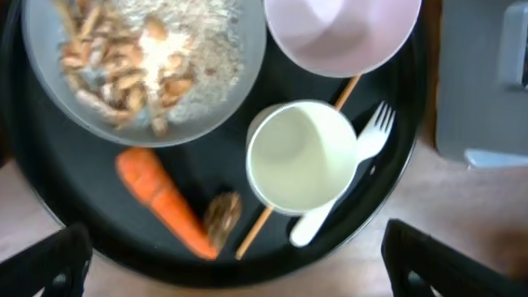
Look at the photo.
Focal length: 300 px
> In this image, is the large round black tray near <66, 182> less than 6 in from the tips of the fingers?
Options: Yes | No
No
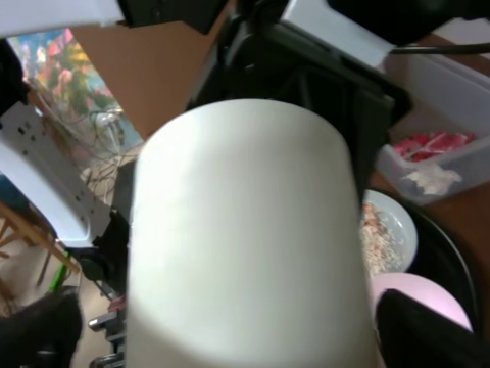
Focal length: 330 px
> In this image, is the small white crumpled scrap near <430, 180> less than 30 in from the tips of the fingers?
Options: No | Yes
Yes
